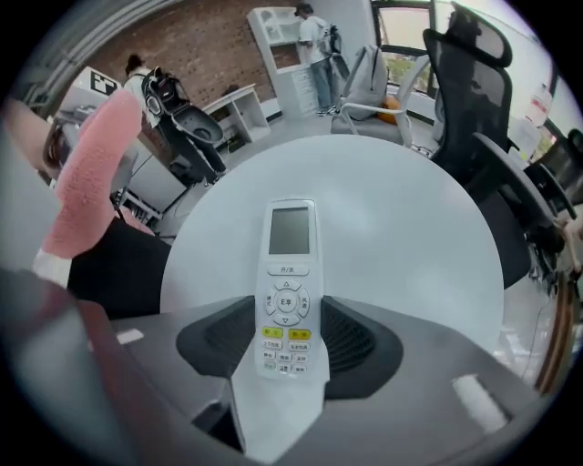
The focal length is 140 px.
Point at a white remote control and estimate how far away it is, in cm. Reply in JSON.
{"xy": [290, 288], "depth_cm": 10.5}
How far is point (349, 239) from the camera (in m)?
0.121
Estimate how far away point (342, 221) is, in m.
0.132
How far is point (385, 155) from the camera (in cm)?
16.0
